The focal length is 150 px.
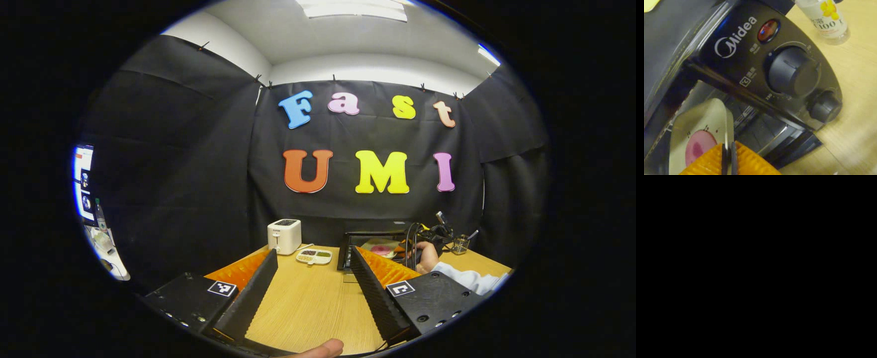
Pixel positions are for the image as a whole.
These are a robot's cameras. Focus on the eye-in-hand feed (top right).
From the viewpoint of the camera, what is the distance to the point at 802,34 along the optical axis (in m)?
0.105

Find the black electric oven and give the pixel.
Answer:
(753, 42)

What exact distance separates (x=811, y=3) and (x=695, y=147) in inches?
11.43

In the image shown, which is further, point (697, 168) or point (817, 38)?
point (817, 38)

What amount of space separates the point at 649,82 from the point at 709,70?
1.593 ft

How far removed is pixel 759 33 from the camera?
8.8 centimetres

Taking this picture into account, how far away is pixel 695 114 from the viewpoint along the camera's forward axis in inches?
7.81

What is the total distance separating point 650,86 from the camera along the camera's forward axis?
1.384ft

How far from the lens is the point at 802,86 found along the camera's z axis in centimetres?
10.4

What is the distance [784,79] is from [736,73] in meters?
0.033

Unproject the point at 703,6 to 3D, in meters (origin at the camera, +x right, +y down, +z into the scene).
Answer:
(-0.164, -0.297, 0.376)

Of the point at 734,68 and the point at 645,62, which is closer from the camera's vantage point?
the point at 734,68

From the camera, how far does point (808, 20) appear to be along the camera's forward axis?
0.343 metres

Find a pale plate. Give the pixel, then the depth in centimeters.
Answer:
(701, 125), 18.2 centimeters

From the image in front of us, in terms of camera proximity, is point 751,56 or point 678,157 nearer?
point 751,56

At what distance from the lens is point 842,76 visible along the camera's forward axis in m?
0.216

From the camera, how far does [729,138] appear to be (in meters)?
0.137

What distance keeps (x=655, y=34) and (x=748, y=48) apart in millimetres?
445

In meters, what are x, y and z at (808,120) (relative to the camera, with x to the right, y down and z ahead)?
(0.057, 0.042, 0.158)

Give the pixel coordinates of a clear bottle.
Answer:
[820,7]
